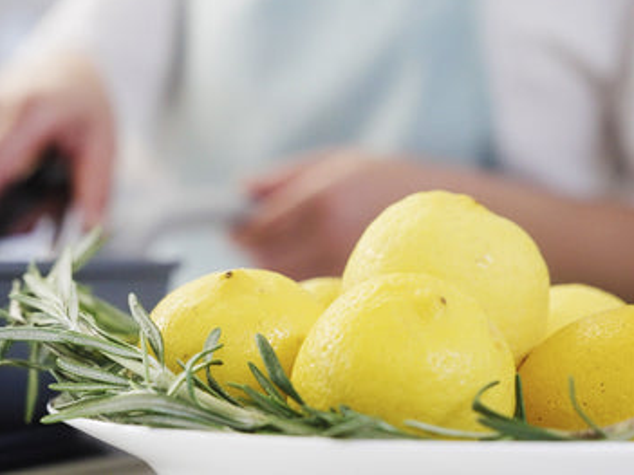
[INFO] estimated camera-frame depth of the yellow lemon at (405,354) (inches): 16.5
